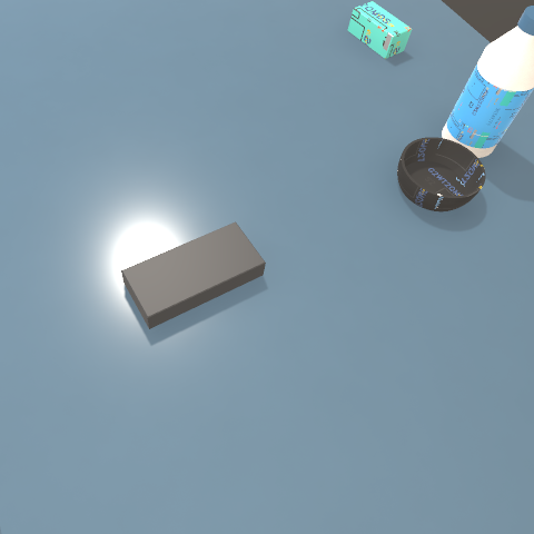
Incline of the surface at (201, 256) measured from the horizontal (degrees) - 0 degrees
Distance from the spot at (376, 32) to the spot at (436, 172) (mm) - 233 mm
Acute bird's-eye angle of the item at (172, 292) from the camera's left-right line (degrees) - 33 degrees
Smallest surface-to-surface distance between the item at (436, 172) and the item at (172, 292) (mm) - 183 mm
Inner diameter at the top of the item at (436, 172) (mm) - 82 mm
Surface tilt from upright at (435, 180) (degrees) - 90 degrees
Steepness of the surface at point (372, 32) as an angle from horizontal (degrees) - 90 degrees
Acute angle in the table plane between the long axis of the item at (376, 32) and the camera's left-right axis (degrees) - 53 degrees
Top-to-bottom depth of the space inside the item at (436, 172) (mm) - 27 mm
